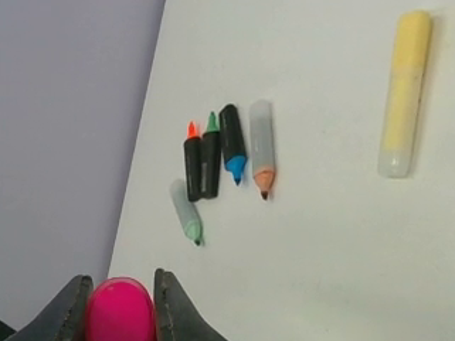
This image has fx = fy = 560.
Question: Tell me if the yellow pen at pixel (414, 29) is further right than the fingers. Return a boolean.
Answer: True

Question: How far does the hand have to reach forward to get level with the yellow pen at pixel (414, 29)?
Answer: 26.1 cm.

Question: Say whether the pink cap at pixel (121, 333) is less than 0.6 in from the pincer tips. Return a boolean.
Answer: False

